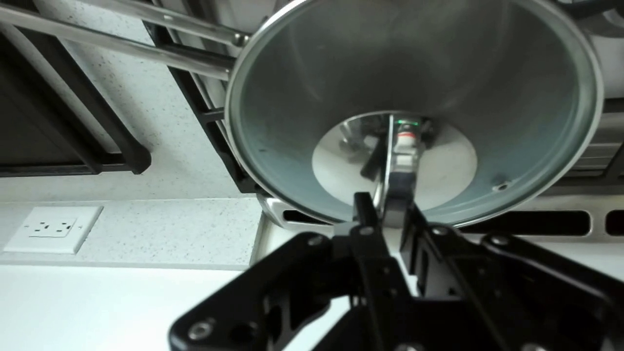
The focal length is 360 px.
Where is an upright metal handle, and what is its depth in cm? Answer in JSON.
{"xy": [397, 190], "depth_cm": 15.5}
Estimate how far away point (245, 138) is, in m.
0.186
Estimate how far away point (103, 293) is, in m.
0.465
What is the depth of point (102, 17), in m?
0.311
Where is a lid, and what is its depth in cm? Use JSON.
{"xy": [282, 122], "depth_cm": 18.1}
